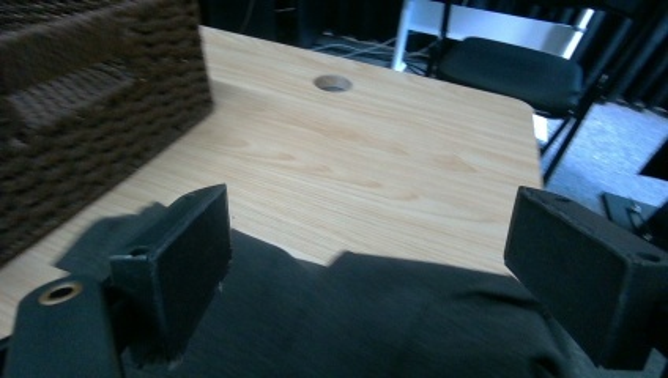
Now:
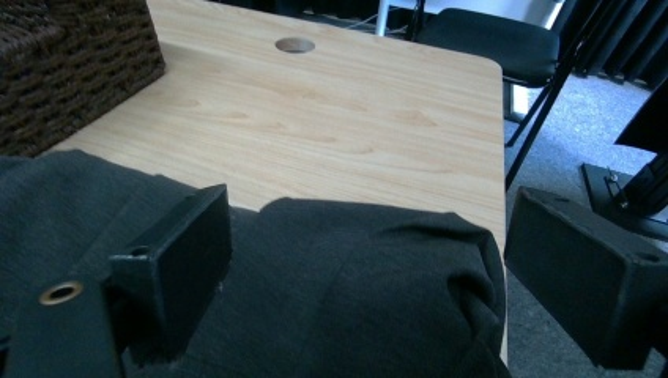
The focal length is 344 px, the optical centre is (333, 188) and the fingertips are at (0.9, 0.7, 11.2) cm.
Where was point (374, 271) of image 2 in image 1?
[448, 341]
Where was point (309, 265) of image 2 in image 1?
[379, 327]
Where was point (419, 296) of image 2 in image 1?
[499, 374]
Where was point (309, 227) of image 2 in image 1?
[375, 286]
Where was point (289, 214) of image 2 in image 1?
[353, 271]
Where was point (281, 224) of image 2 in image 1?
[346, 280]
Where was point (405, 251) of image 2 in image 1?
[475, 320]
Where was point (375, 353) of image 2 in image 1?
out of view
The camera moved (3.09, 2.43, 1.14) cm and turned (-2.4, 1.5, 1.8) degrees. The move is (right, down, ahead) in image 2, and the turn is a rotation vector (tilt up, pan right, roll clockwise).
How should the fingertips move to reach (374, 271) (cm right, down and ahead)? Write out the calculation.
In image 1: (448, 341)
Lens distortion: small
Without the rotation = (448, 341) rotated by (2.4, -1.5, -1.8) degrees = (441, 319)
Disparity in x = 441 - 374 = 67 px
Pixels from centre = 441 - 333 = 108 px
Depth = (focal length * move right - pixels from centre * move ahead) / disparity = (344 * 3.09 - 108 * 1.14) / 67 = (1062.96 - 123.12) / 67 = 939.84 / 67 = 14.0 cm
Right of the camera = (x - centre x) * depth / focal length = (374 - 333) * 14.0 / 344 = 1.7 cm
Down from the camera = (y - centre y) * depth / focal length = (271 - 188) * 14.0 / 344 = 3.4 cm
From the fingertips = (right, down, depth) - fingertips = (1.7, 3.4, 14.0) - (0.9, 0.7, 11.2) = (0.8, 2.7, 2.8) cm
Would closing now pinch that exact spot? no
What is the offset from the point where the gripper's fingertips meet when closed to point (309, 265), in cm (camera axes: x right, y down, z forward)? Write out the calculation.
In image 1: (379, 327)
Lens distortion: small
Without the rotation = (379, 327) rotated by (2.4, -1.5, -1.8) degrees = (373, 309)
Disparity in x = 373 - 309 = 64 px
Pixels from centre = 373 - 333 = 40 px
Depth = (focal length * move right - pixels from centre * move ahead) / disparity = (344 * 3.09 - 40 * 1.14) / 64 = (1062.96 - 45.6) / 64 = 1017.36 / 64 = 15.9 cm
Right of the camera = (x - centre x) * depth / focal length = (309 - 333) * 15.9 / 344 = -1.1 cm
Down from the camera = (y - centre y) * depth / focal length = (265 - 188) * 15.9 / 344 = 3.6 cm
From the fingertips = (right, down, depth) - fingertips = (-1.1, 3.6, 15.9) - (0.9, 0.7, 11.2) = (-2.0, 2.9, 4.7) cm
Would closing now pinch that exact spot? no
